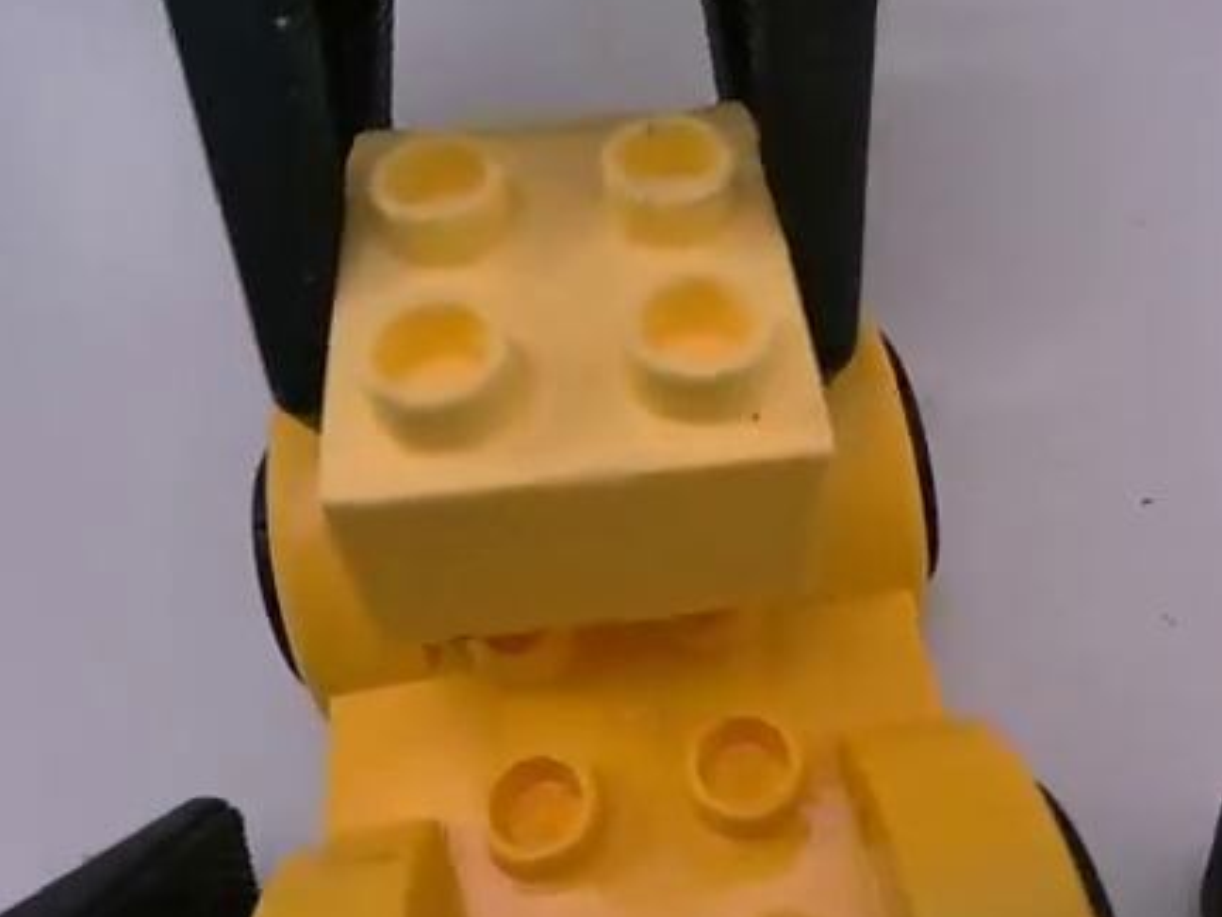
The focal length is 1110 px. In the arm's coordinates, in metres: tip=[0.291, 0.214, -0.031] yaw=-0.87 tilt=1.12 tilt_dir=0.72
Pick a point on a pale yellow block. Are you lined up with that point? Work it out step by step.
Pale yellow block: pixel (578, 338)
Spot straight below the gripper: (727, 855)
Offset right in the image: about -0.007 m
Offset up in the image: about 0.021 m
Image right, in the arm's axes = (cos(yaw), sin(yaw)) = (cos(-0.87), sin(-0.87)) = (0.645, -0.764)
Image up, in the arm's axes = (-sin(yaw), cos(yaw)) = (0.764, 0.645)
Move = offset right * image right + offset up * image up = -0.007 * (0.645, -0.764) + 0.021 * (0.764, 0.645) = (0.012, 0.019) m
Target = tip + move = (0.291, 0.214) + (0.012, 0.019) = (0.303, 0.233) m
Length of the move = sqrt(0.012^2 + 0.019^2) = 0.022 m
Lined up (within 0.02 m)? 0.022 >= 0.02, so no
